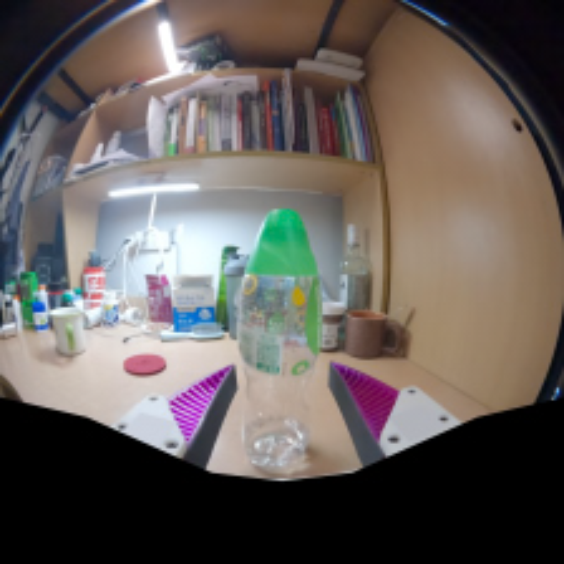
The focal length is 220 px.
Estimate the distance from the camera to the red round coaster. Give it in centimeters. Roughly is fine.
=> Approximately 33 cm.
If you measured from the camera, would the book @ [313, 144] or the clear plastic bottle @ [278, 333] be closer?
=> The clear plastic bottle.
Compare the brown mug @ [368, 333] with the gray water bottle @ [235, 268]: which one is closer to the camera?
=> The brown mug.
